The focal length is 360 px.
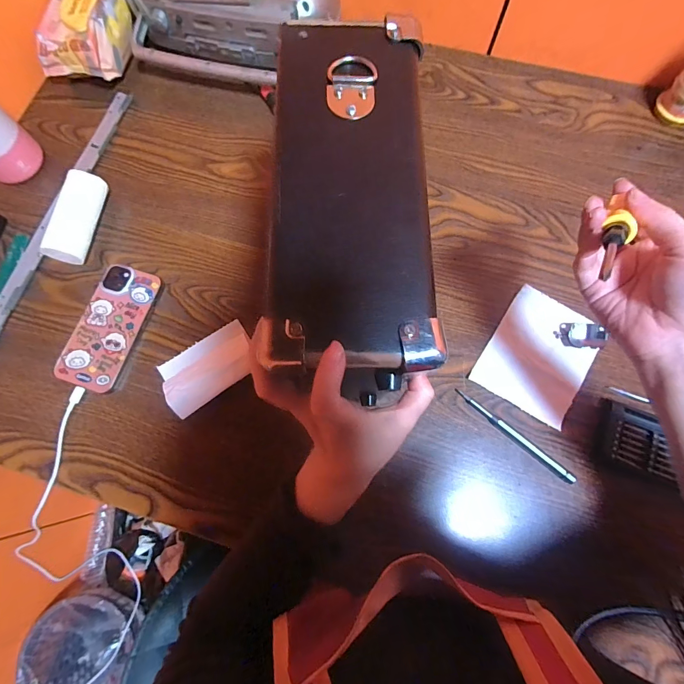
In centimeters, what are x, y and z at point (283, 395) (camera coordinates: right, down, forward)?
(-3.6, 3.2, 22.0)

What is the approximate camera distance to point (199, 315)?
16.65 inches

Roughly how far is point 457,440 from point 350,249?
26.5 centimetres

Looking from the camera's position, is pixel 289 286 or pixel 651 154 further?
pixel 651 154

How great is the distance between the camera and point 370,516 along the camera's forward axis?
362mm

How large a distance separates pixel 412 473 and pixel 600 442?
0.20 m

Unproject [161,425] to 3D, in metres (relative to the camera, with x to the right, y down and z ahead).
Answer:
(-0.196, 0.091, 0.392)

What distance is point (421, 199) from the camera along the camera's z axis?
0.698ft

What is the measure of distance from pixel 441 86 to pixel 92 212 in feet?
1.58

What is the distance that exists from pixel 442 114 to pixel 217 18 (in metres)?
0.31

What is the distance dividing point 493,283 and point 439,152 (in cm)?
18.7

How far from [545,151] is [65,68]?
2.091ft

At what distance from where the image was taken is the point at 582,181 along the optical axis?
459mm

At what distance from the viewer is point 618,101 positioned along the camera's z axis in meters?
0.49

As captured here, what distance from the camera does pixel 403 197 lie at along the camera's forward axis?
212mm

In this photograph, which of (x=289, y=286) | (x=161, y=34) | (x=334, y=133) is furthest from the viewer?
(x=161, y=34)

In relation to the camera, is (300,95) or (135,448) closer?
(300,95)

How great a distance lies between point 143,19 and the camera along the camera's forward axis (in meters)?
0.47

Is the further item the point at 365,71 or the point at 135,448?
the point at 135,448

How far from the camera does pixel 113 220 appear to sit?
45.3cm

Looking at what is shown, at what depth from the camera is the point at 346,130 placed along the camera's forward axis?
222 mm

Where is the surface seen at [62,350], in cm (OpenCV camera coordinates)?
(-31.7, 1.0, 40.7)

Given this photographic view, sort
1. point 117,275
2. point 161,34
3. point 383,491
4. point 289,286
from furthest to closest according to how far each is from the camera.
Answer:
point 161,34 > point 117,275 > point 383,491 > point 289,286
